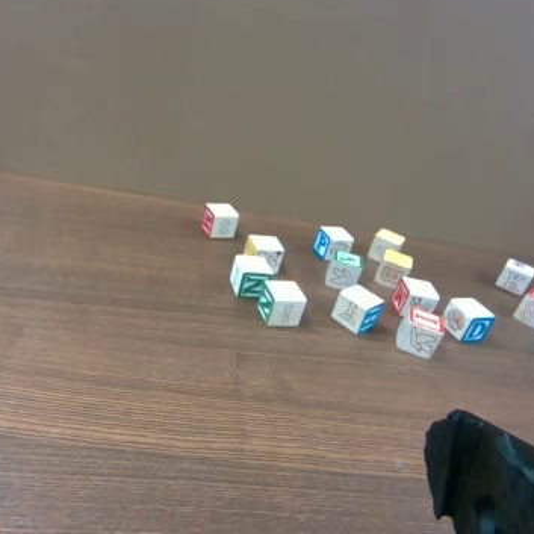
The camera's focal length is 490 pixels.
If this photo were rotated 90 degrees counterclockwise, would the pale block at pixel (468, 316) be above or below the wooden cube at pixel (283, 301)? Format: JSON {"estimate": "above"}
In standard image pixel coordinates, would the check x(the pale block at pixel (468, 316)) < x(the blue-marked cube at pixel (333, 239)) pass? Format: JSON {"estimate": "no"}
